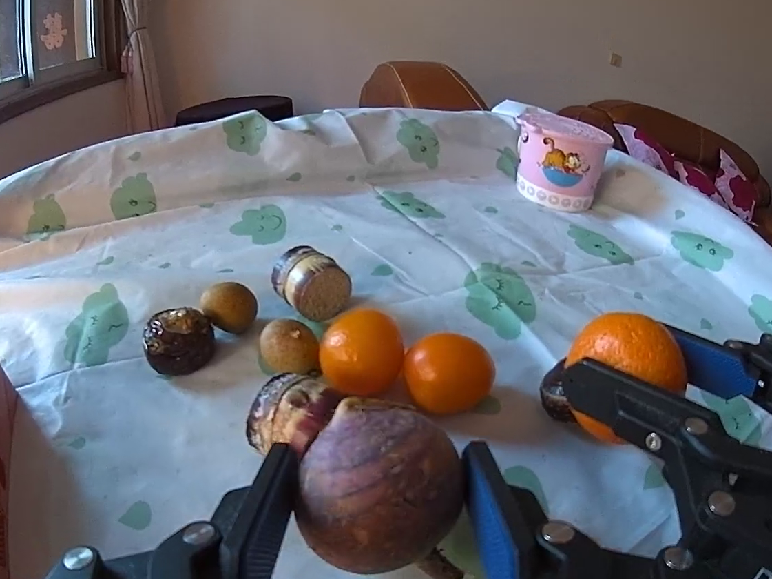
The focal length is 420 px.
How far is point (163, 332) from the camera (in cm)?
17.6
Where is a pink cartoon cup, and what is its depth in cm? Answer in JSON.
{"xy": [564, 151], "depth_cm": 33.6}
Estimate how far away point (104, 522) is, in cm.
12.2
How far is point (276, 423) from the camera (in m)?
0.135
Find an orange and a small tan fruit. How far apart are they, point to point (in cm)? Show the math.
Orange: pixel (450, 369), depth ≈ 16.1 cm
Small tan fruit: pixel (227, 305), depth ≈ 19.5 cm
Offset across the image ≈ 10.5 cm
Depth offset = 19.5 - 16.1 = 3.4 cm
Straight-line distance = √(offset across the image² + depth offset²) = √(10.5² + 3.4²) = 11.0 cm
